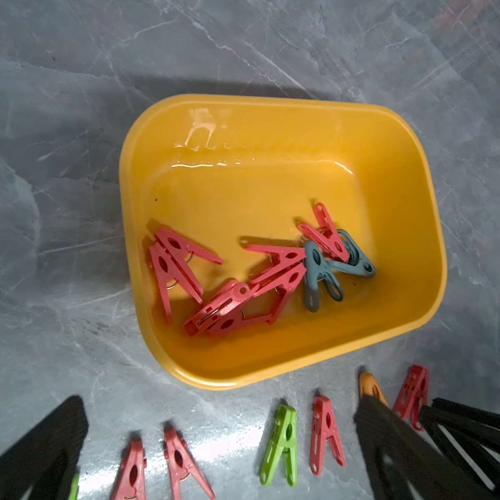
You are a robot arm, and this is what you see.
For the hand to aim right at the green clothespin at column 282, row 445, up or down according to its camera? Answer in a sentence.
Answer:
For the jaws to point directly at the green clothespin at column 282, row 445, the camera frame direction is down.
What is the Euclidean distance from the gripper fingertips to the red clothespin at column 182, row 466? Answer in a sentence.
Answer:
Measured at the fingertips, my distance to the red clothespin at column 182, row 466 is 5.4 in.
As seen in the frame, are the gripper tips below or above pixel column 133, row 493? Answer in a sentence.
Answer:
The gripper tips appear above pixel column 133, row 493 in the frame.
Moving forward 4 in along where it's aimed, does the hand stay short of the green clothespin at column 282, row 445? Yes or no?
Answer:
No.
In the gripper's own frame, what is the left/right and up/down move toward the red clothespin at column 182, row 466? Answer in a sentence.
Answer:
Aligning the claw with the red clothespin at column 182, row 466 in the tool frame takes 1.2 in left and 4.9 in down.
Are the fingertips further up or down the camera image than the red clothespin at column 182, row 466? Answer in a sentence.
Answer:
The fingertips are further up in the camera image.
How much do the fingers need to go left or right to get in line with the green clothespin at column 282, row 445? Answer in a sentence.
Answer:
For the fingers to line up with the green clothespin at column 282, row 445, the hand should shift 1.7 in right.
